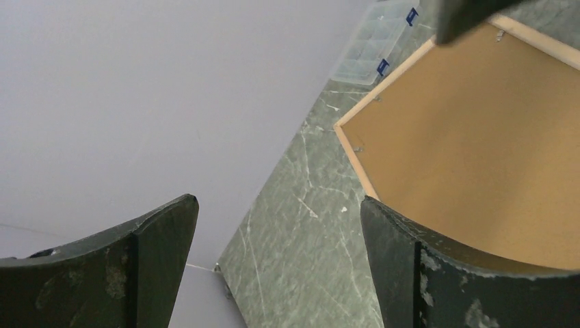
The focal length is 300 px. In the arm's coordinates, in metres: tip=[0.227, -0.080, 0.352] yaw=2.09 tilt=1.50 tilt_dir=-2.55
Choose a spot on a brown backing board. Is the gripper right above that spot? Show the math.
Brown backing board: pixel (466, 138)
Going straight down, the gripper lands at: (484, 293)
Gap right in the picture: about 0.043 m (measured parallel to the ground, though from here the point appears left of the landing spot)
Gap up in the picture: about 0.214 m
Picture right, in the arm's axes = (cos(yaw), sin(yaw)) = (cos(2.09), sin(2.09)) = (-0.496, 0.868)
Picture up, in the arm's axes = (-sin(yaw), cos(yaw)) = (-0.868, -0.496)
Move = gap right * picture right + gap up * picture up = 0.043 * (-0.496, 0.868) + 0.214 * (-0.868, -0.496) = (-0.207, -0.069) m
Target = tip + move = (0.227, -0.080) + (-0.207, -0.069) = (0.020, -0.149) m
Length of the move = sqrt((-0.207)^2 + (-0.069)^2) = 0.218 m
Lined up (within 0.02 m)? 0.218 >= 0.02, so no
